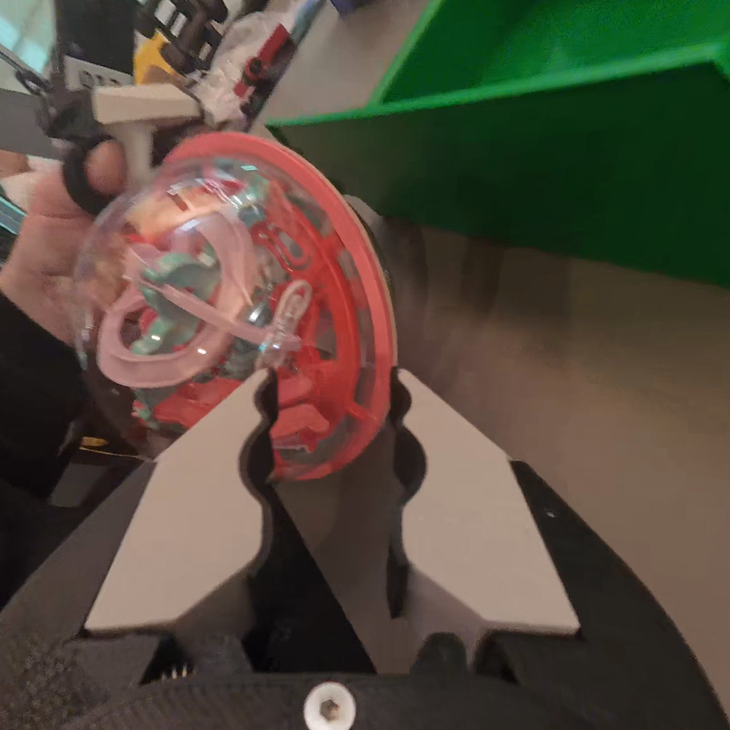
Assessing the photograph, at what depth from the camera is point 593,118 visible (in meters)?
0.121

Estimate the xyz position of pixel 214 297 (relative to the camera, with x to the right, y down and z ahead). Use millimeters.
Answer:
(-54, -23, 153)

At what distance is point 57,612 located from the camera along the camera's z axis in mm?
56

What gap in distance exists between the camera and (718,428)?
148mm

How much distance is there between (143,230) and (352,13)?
569mm

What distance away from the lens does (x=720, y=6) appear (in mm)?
225

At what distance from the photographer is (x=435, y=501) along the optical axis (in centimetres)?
8.2

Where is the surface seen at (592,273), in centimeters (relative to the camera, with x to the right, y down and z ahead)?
(9.9, -3.8, 20.4)

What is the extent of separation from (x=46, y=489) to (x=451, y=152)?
16.45 inches

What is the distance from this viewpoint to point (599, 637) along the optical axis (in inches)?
2.34

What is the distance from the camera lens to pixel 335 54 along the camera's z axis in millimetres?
571

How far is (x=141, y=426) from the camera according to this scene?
6.56 inches

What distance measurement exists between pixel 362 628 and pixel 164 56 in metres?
1.344

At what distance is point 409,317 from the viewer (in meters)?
0.270

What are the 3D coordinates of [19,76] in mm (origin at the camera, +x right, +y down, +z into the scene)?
(-2392, -1952, 3047)

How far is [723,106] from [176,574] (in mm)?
136

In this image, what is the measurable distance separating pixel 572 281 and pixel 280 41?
0.754 meters
